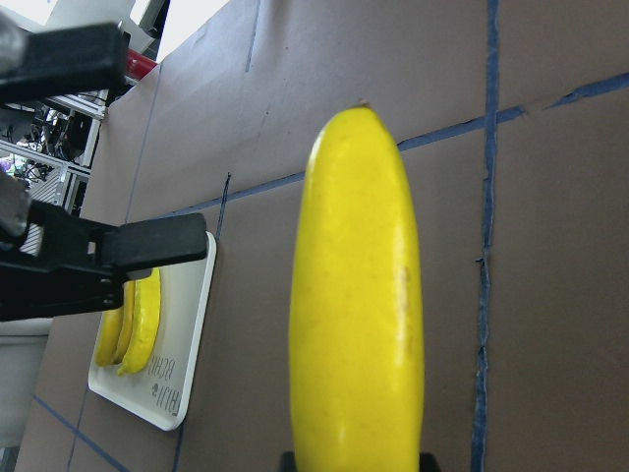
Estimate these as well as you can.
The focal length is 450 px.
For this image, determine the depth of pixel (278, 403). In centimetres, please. approximately 45 cm
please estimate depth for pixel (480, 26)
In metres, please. approximately 0.39 m
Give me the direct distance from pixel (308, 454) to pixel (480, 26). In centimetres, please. approximately 38 cm
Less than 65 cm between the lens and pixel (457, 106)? yes
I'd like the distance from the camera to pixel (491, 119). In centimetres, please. approximately 35 cm
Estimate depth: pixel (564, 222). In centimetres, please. approximately 29 cm
